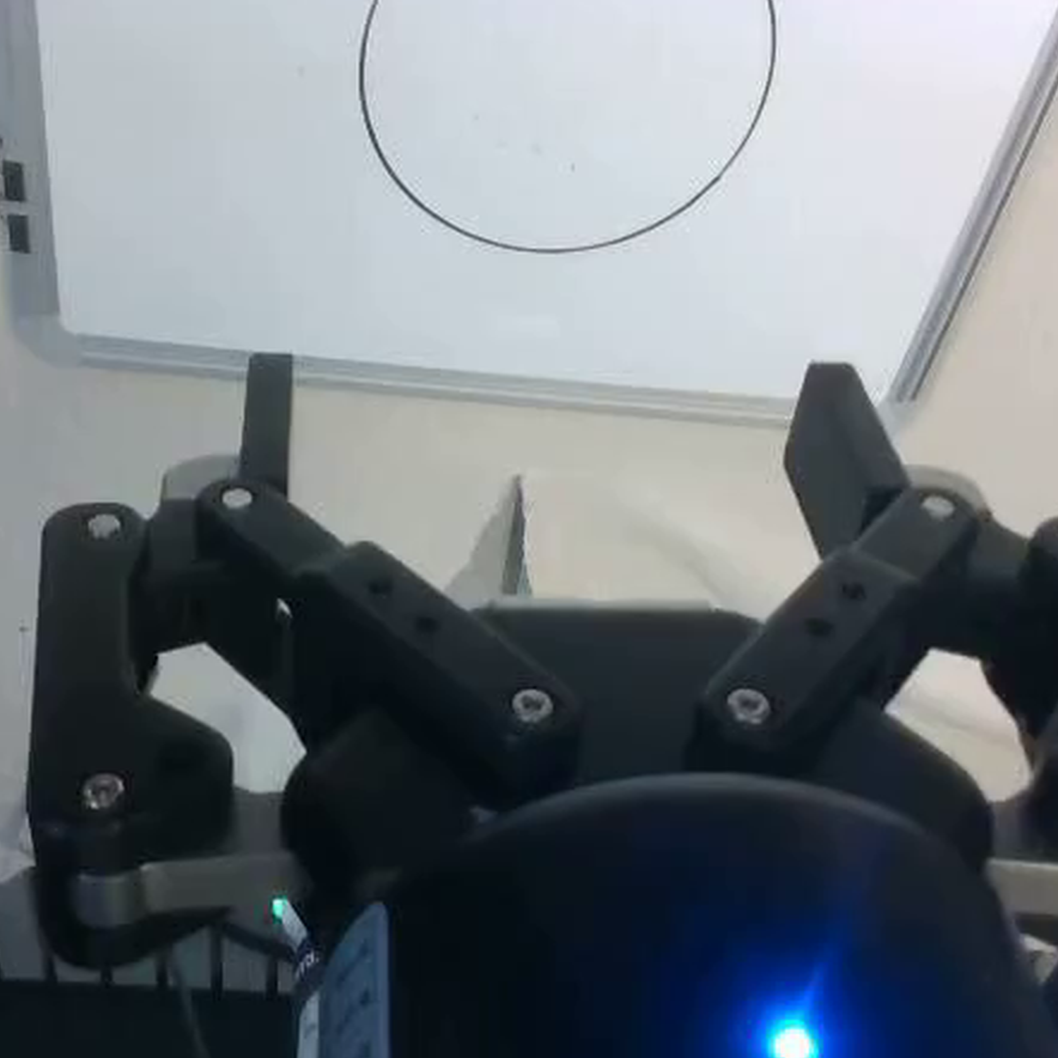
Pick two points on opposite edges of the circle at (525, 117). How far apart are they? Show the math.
True span: about 14.3 cm
Edge pixels: (369, 117), (752, 117)
Span in pixels = 752 - 369 = 383 px
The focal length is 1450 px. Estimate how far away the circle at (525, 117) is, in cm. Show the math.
Distance from the camera = focal length * true span / span in pixels = 1450 * 14.3 / 383 = 54.1 cm
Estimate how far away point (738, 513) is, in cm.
70.0
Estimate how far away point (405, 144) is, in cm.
56.0
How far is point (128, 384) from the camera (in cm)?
65.2
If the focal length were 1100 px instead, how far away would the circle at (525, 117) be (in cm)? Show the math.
Distance from the camera = focal length * true span / span in pixels = 1100 * 14.3 / 383 = 41.1 cm
